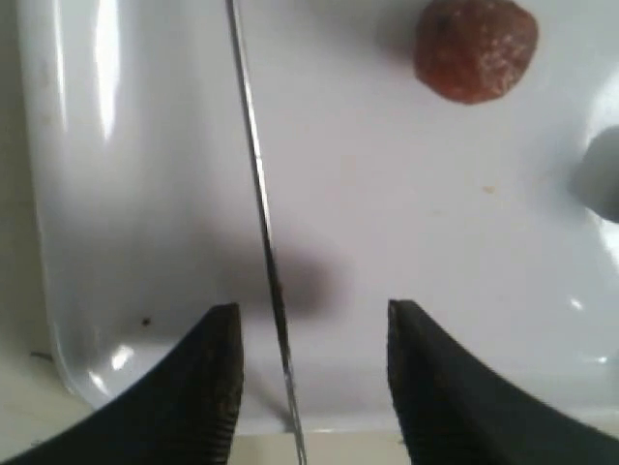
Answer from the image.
Operator: Can you estimate how far point (120, 282) is from the skewer at (262, 223)?
Robot: I'd say 3.8 centimetres.
Operator: I'd like the distance from the camera to the date at (476, 49).
Robot: Roughly 8.5 centimetres from the viewpoint.
Operator: is the camera less than 30 centimetres away from the skewer at (262, 223)
True or false?
Robot: true
